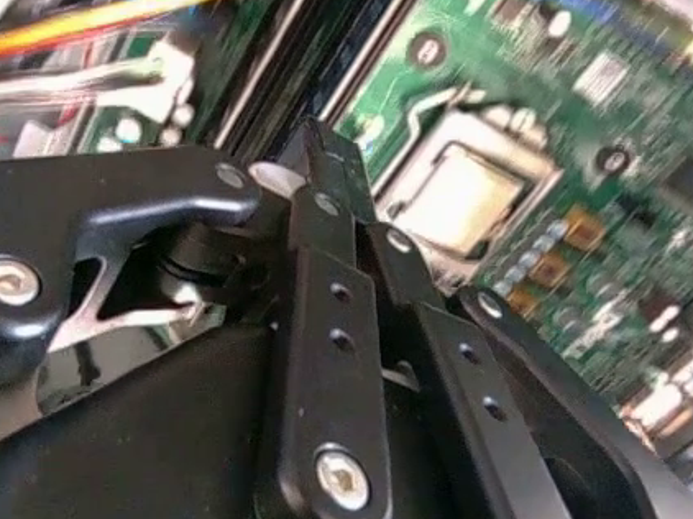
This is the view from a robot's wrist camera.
(1) In this image, which is closer: point column 63, row 439 or point column 608, row 40?
Solution: point column 63, row 439
(2) In this image, which is closer: point column 309, row 46 or point column 642, row 119?
Solution: point column 309, row 46
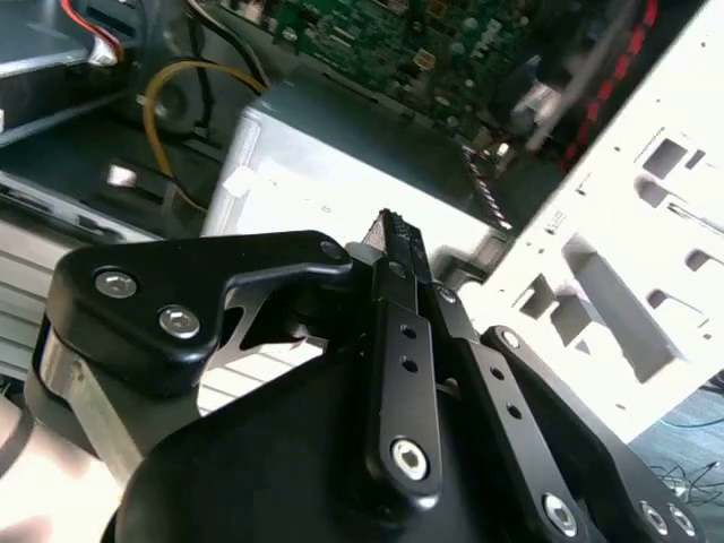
(3) In this image, which is closer: point column 592, row 79 or point column 121, row 95?
Solution: point column 592, row 79
(4) In this image, which is closer: point column 570, row 341 or point column 465, row 312?
Solution: point column 465, row 312
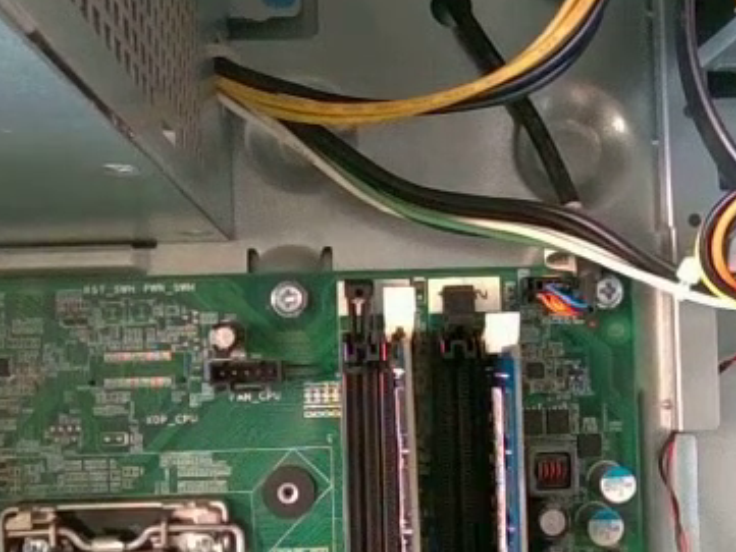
(5) In this image, which is closer: point column 541, row 125 or point column 33, row 15?
Solution: point column 33, row 15
(6) In this image, which is closer: point column 329, row 538 or point column 137, row 176?
Solution: point column 137, row 176
